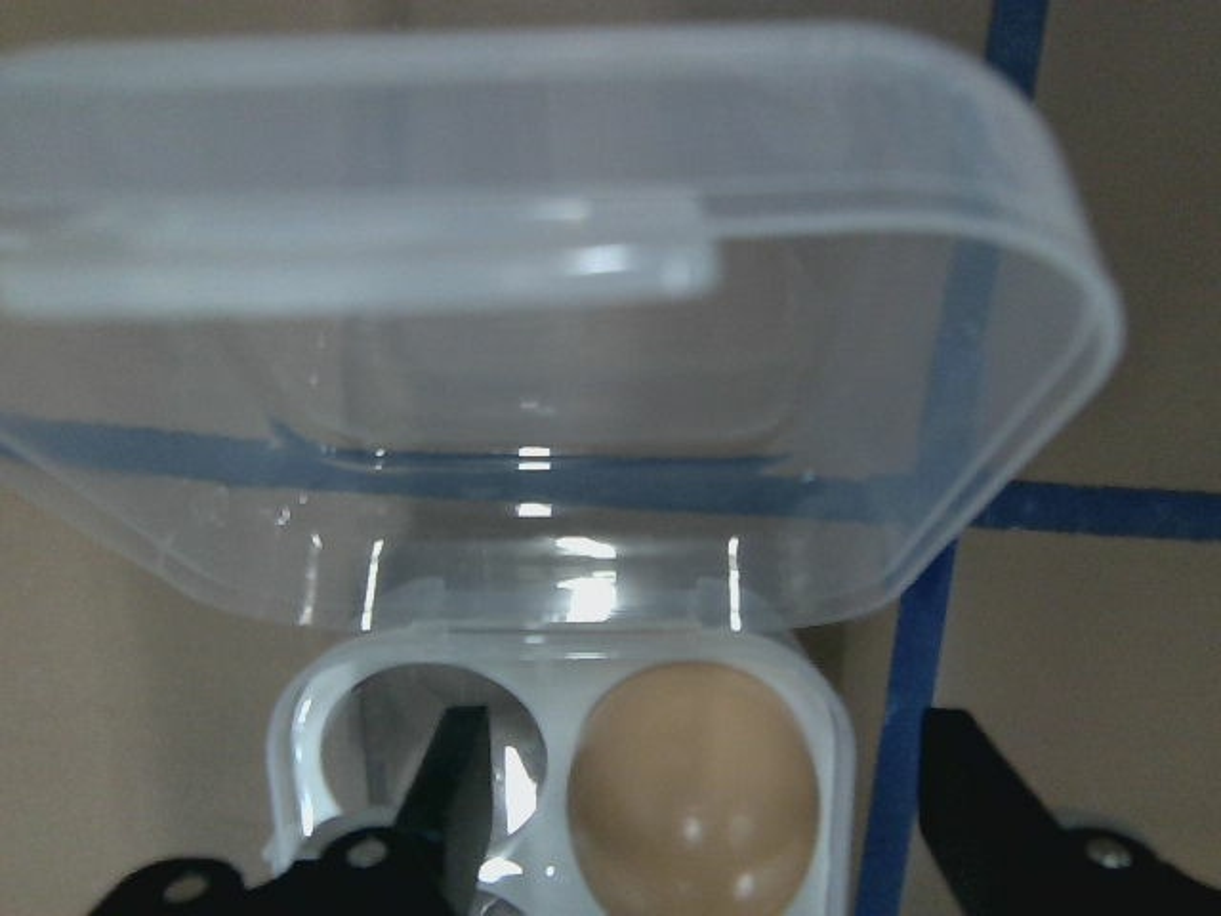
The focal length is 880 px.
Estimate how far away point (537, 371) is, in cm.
17.2
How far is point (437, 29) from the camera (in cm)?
15.9
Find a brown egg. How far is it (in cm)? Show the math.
Position in the image: (697, 791)
Edges: (569, 789), (817, 789)
Size in the image = 817 - 569 = 248 px
True size ~ 4.0 cm
Depth = focal length * true size / size in the image = 880 * 4.0 / 248 = 14.2 cm
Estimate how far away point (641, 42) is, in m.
0.155
